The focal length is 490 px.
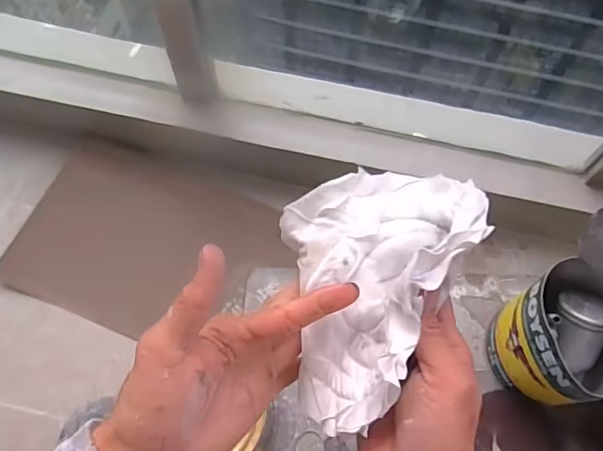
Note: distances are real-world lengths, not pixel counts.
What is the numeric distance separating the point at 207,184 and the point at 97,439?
0.752 m

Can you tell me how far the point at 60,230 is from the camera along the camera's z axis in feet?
2.708

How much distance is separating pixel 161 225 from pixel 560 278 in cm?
67.5

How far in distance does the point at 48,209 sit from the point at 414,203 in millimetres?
692

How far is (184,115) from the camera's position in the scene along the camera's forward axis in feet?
2.692

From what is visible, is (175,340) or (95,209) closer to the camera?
(175,340)

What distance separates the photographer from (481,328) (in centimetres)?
79.0

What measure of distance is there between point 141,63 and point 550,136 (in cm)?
71.2

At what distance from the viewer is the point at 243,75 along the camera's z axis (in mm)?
813

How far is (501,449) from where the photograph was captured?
72.0 centimetres

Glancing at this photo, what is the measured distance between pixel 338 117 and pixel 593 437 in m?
0.630

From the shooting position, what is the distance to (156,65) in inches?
33.46

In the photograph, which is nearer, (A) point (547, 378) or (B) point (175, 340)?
(B) point (175, 340)

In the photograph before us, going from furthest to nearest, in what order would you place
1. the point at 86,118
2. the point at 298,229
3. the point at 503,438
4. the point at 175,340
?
1. the point at 86,118
2. the point at 503,438
3. the point at 298,229
4. the point at 175,340

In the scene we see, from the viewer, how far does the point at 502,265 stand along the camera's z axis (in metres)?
0.832

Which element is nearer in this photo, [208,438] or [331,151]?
[208,438]

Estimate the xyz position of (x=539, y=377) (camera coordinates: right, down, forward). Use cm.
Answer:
(31.9, 20.4, 64.7)

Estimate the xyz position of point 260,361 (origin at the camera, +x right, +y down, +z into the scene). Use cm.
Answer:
(-2.6, 8.6, 32.0)

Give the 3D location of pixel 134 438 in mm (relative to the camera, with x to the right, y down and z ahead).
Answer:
(-84, 108, 262)

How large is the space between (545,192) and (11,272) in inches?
34.31

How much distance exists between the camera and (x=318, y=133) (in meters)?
0.826

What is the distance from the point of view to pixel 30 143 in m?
0.883

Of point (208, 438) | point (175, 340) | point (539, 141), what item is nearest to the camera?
point (175, 340)
